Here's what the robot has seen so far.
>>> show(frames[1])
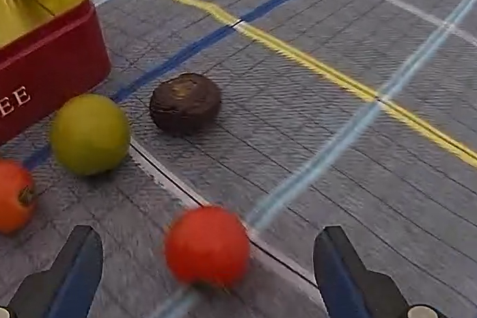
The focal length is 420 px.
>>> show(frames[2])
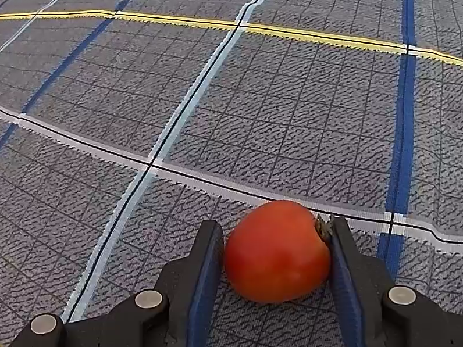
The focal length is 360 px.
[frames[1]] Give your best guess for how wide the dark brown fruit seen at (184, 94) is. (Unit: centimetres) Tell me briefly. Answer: 3.5 centimeters, roughly.
